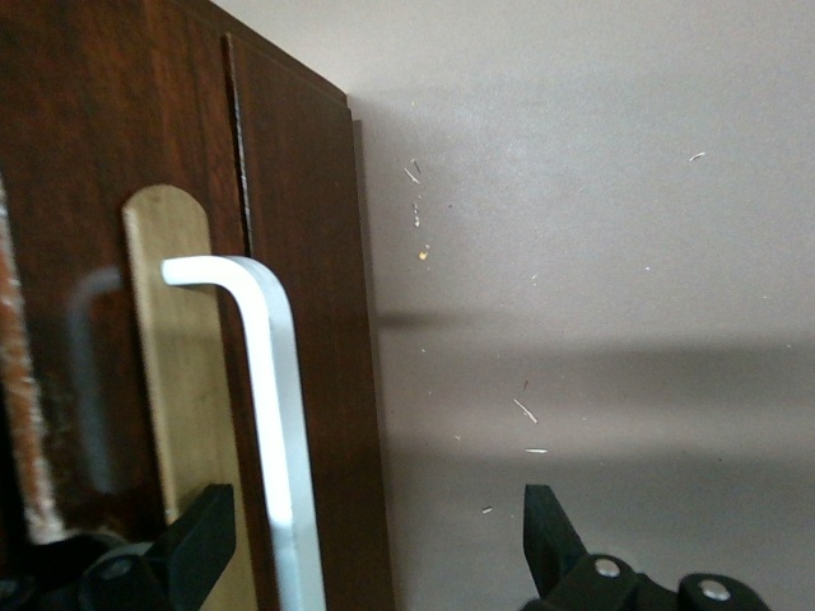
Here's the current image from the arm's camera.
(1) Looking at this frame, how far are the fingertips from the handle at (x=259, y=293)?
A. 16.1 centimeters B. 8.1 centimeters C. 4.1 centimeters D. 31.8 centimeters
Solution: B
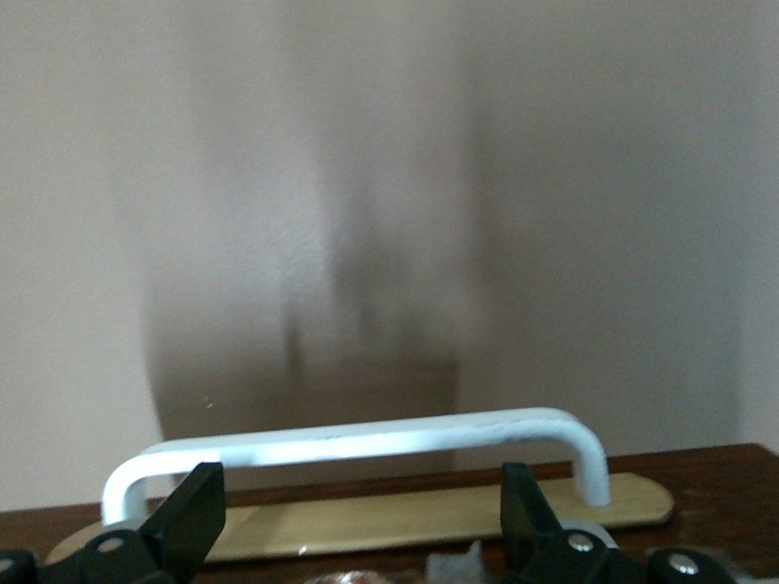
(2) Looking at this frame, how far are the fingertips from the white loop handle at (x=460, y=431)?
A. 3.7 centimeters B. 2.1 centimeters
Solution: A
